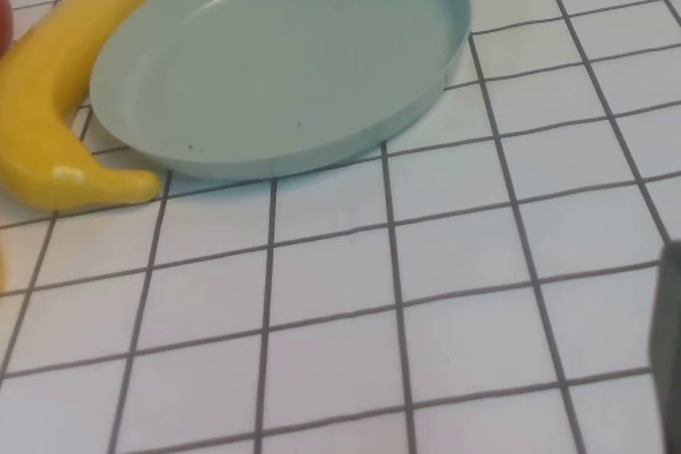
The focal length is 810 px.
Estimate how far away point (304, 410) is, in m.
0.267
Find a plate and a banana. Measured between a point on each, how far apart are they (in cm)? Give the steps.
Plate: pixel (294, 54), depth ≈ 42.1 cm
Banana: pixel (39, 81), depth ≈ 38.9 cm
Gap across the image ≈ 11.6 cm
Depth gap = 42.1 − 38.9 = 3.2 cm
Straight-line distance = √(gap across the image² + depth gap²) = √(11.6² + 3.2²) = 12.0 cm
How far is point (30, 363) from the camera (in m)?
0.300
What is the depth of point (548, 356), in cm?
26.7
